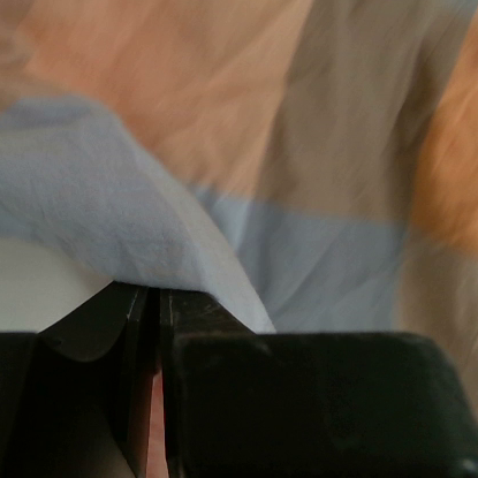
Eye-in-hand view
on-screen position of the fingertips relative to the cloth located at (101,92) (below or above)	below
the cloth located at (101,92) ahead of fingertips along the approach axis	4.1 centimetres
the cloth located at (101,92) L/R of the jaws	left
